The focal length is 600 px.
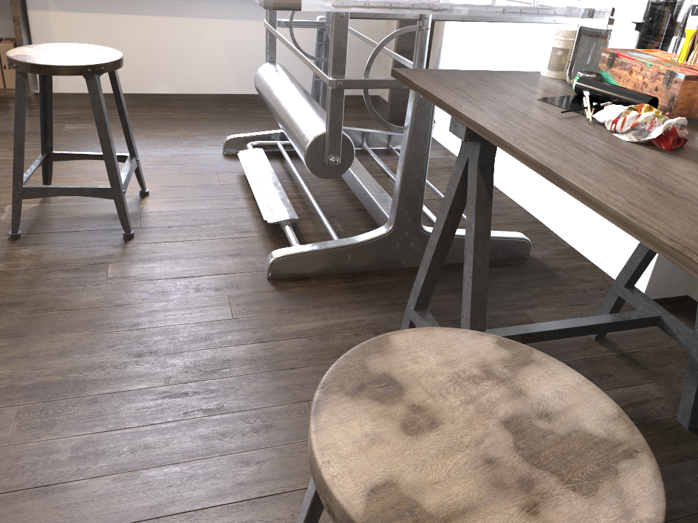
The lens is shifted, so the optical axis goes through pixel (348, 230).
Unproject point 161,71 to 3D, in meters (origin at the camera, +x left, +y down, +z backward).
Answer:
(1.03, -0.87, -3.30)

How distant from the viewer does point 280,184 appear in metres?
2.14

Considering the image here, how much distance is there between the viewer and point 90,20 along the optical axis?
309cm

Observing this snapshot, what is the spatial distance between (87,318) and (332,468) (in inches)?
46.4

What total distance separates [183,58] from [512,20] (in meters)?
2.17

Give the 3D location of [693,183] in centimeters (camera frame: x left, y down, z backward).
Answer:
(-44, -6, -77)

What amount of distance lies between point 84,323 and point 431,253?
87 cm

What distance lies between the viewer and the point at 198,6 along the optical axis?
10.5 ft

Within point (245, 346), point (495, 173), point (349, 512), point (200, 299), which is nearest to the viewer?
point (349, 512)

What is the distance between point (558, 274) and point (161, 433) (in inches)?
50.3

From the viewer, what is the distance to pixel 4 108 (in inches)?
114

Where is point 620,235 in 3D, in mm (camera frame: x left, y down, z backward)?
(-838, 16, -1863)

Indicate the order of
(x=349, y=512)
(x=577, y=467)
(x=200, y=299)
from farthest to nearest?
(x=200, y=299), (x=577, y=467), (x=349, y=512)

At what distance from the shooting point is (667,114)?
994 mm

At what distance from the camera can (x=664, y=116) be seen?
926 mm

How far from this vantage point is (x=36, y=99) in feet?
10.0

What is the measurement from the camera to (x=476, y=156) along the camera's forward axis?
39.9 inches

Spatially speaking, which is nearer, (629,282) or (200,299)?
(629,282)

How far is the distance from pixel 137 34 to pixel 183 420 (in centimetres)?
255

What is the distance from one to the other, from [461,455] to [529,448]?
7 centimetres

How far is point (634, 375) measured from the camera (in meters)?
1.47

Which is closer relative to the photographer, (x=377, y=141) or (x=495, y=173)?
(x=495, y=173)

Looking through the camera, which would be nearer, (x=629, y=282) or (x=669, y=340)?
(x=629, y=282)
